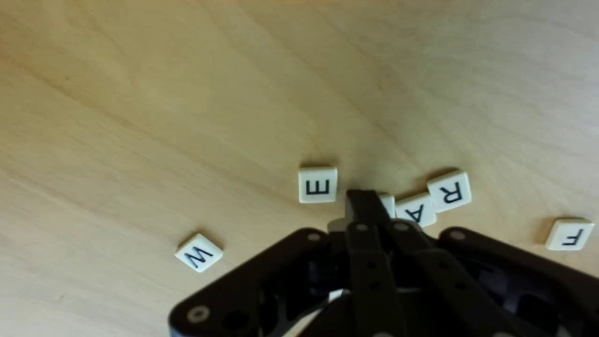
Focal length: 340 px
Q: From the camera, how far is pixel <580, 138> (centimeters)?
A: Around 16.2 centimeters.
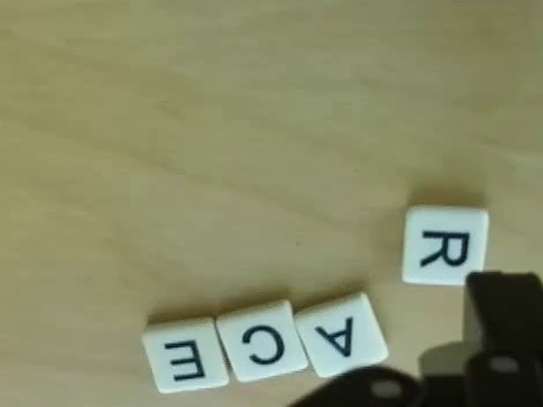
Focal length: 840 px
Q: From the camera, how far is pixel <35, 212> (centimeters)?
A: Around 20.5 centimeters.
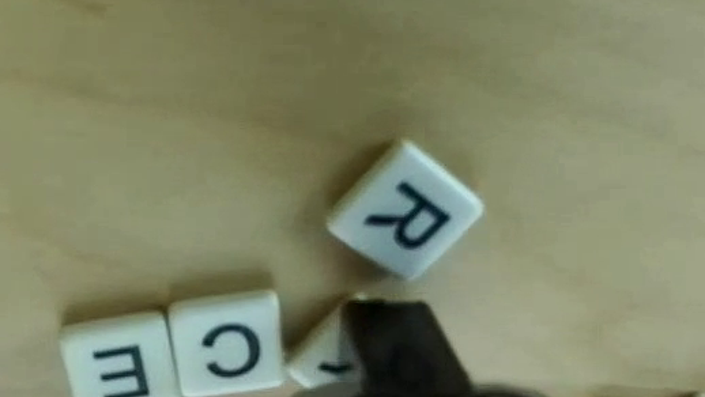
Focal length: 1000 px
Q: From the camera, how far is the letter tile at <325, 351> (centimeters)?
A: Around 17.5 centimeters.
